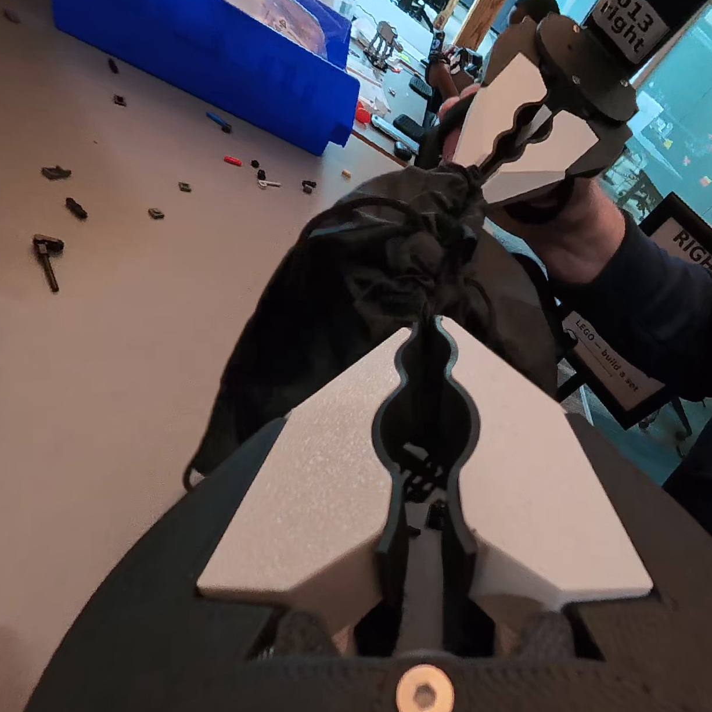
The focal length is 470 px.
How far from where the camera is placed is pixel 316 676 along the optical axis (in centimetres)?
5.1

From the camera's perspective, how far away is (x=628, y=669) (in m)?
0.049

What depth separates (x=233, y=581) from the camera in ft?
0.219

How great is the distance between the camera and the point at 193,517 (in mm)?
78

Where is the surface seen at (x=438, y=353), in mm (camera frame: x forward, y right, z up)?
(121, 23, 1)

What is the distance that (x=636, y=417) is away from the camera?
734 millimetres

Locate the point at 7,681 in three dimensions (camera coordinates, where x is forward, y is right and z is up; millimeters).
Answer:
(196, -128, -123)

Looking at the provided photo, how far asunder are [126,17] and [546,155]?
0.459m

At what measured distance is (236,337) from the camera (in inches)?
13.92

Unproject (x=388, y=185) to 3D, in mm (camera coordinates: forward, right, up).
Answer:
(158, 13, 57)

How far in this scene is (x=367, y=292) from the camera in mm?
143

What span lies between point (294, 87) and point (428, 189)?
43.7 cm

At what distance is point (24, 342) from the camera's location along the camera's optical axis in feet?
0.944

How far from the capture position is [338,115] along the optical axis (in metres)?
0.546
